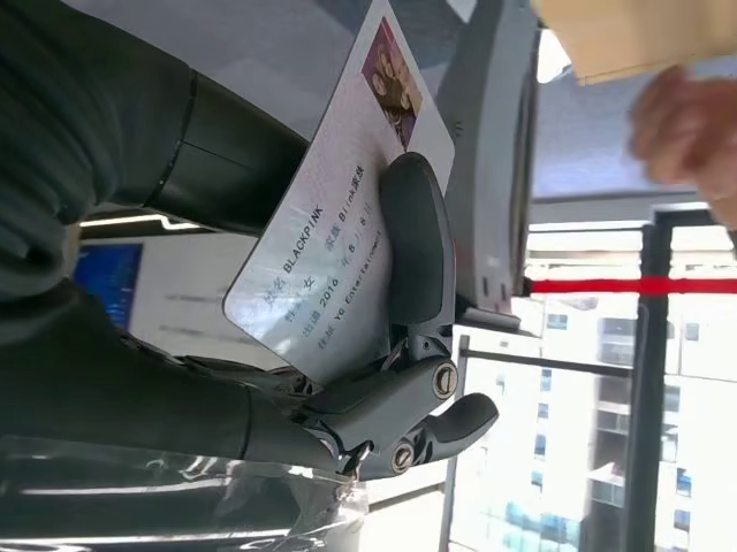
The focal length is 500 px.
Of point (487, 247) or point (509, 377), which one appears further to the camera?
point (509, 377)

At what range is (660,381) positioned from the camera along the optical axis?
267.5 centimetres

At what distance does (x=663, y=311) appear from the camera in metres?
2.766

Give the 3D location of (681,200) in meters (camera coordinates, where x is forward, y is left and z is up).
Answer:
(2.902, -1.929, 0.467)

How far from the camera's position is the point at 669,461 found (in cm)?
260.4

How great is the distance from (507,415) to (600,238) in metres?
1.382

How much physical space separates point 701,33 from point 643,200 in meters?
2.960

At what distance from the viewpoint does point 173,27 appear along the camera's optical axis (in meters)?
2.005

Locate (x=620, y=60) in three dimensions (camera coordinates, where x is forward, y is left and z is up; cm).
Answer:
(52.2, -27.6, 23.7)

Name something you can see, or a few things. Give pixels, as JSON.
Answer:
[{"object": "white ID card", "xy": [328, 217]}]

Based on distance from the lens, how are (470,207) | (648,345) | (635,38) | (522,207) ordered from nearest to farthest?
(635,38) < (470,207) < (522,207) < (648,345)

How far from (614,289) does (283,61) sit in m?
1.588

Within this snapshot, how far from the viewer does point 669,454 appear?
2.613 meters

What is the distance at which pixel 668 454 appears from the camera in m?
2.617

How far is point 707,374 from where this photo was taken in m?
2.610

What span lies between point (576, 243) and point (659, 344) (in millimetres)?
960

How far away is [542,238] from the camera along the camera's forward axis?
3542 millimetres

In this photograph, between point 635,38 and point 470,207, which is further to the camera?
point 470,207
